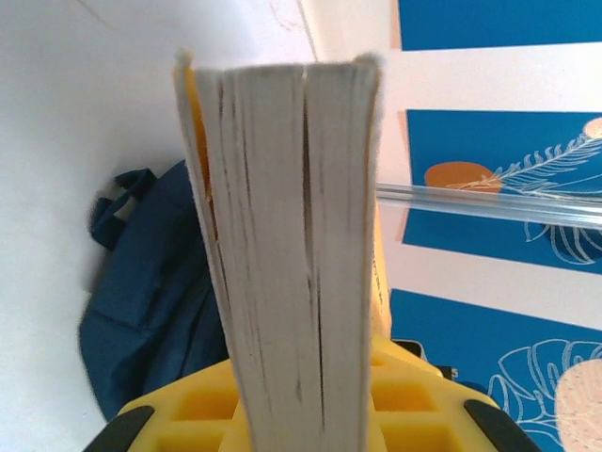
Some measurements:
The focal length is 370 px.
| distance camera to pixel column 466, row 125 | 67 cm |
| the bag distance from lens | 26 cm |
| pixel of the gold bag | not in view |
